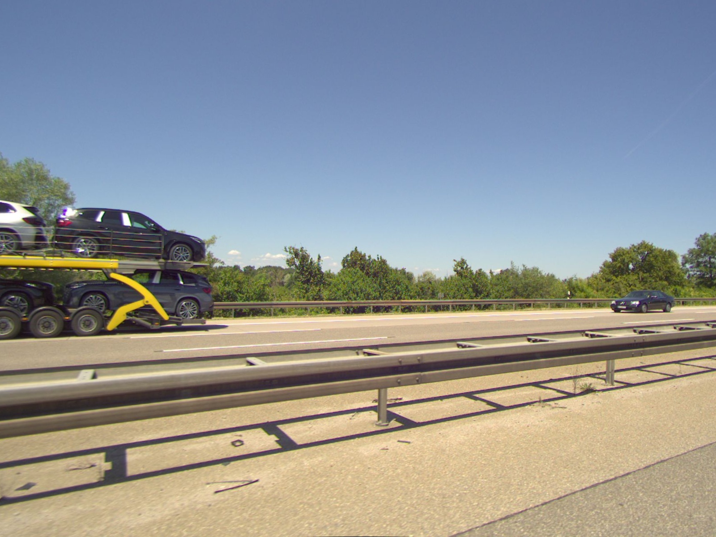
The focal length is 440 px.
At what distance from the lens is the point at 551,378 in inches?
259

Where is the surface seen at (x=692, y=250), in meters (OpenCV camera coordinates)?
(48.41, -2.51, 63.19)

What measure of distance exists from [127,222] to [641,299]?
29721 millimetres

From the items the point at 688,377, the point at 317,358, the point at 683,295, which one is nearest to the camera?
the point at 317,358

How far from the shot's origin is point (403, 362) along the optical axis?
169 inches

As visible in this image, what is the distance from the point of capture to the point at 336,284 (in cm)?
2706

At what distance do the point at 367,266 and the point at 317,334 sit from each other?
1563cm

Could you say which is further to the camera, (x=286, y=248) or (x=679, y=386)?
(x=286, y=248)

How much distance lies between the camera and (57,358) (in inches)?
327

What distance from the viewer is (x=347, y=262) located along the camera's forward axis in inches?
1144

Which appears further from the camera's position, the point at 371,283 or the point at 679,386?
the point at 371,283

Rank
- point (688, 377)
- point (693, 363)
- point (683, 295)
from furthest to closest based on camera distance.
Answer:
point (683, 295) → point (693, 363) → point (688, 377)

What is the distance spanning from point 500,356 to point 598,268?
2119 inches

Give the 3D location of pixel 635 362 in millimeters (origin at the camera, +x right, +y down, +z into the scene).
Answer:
(5014, 1635, 7892)

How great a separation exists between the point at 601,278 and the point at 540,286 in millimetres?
14211

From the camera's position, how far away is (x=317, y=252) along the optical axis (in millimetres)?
27302

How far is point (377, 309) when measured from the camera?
25.3 metres

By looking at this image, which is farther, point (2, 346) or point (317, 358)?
point (2, 346)

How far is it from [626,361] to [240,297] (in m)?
11.8

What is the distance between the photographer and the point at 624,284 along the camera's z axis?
47848 mm

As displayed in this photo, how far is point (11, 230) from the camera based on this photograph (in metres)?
12.3

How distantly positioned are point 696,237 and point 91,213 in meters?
73.2

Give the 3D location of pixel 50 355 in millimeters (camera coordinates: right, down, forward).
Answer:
(-5982, 1627, 8654)
